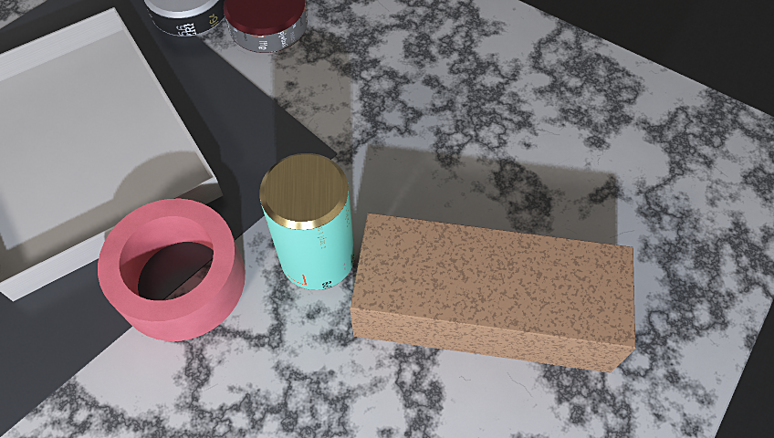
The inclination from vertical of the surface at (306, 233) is 2 deg.
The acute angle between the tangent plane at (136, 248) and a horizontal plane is 90 deg.
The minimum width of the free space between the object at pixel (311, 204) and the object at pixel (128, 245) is 3.2 cm.
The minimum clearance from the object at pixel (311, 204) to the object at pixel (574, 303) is 1.1 cm.
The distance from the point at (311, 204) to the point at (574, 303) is 21.2 cm.
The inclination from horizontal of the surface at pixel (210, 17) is 90 deg.
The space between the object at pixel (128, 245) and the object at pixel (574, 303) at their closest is 10.2 cm.
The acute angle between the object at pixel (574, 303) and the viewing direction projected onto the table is 82 deg.
